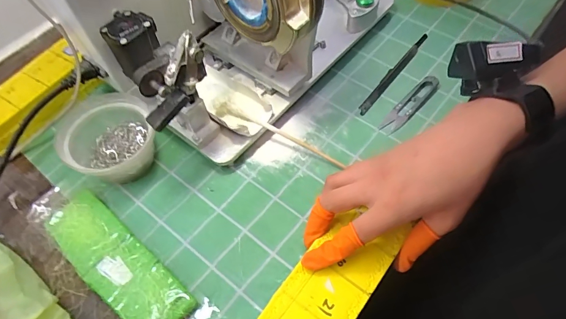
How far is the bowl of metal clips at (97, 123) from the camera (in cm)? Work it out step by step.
Opposite edges: (54, 137), (154, 137)
Physical span parallel to the image plane ≈ 11.1 cm
Span in the image = 154 − 54 = 100 px
Focal length ≈ 370 px
Depth = focal length × physical span / span in the image = 370 × 11.1 / 100 = 41.1 cm
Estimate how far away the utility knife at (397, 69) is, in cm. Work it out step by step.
Opposite edges: (426, 34), (359, 112)
Physical span parallel to the image plane ≈ 13.0 cm
Span in the image = √((426 − 359)² + (112 − 34)²) = 103 px
Depth = focal length × physical span / span in the image = 370 × 13.0 / 103 = 46.7 cm
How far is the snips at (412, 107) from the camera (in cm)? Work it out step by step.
Opposite edges: (435, 76), (382, 129)
Physical span parallel to the image plane ≈ 8.9 cm
Span in the image = √((435 − 382)² + (129 − 76)²) = 75 px
Depth = focal length × physical span / span in the image = 370 × 8.9 / 75 = 43.9 cm
